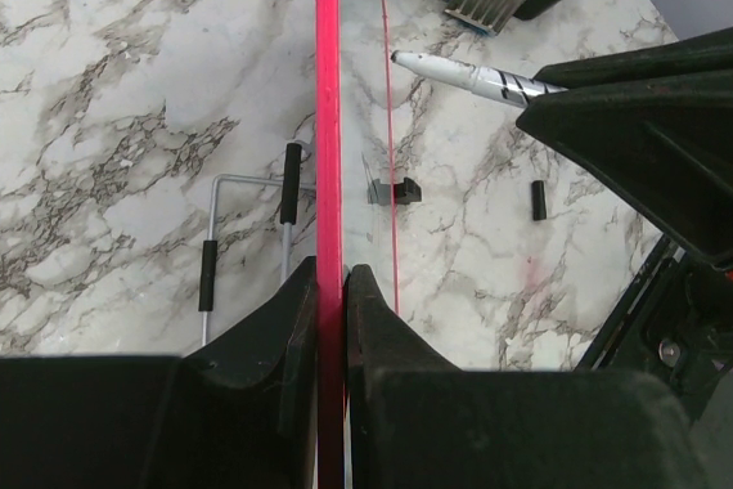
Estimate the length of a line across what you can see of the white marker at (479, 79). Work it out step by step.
Actual size ≈ 5.0 cm
Edges: (393, 55), (535, 96)
Apparent size = √((535 − 393)² + (96 − 55)²) = 148 px
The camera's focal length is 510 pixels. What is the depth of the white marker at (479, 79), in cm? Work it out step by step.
Depth = focal length × actual size ÷ apparent size = 510 × 5.0 ÷ 148 = 17.2 cm
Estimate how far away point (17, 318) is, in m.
0.324
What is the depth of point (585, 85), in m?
0.163
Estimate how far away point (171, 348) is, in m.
0.355
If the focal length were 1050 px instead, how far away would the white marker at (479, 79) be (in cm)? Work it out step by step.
Depth = focal length × actual size ÷ apparent size = 1050 × 5.0 ÷ 148 = 35.5 cm
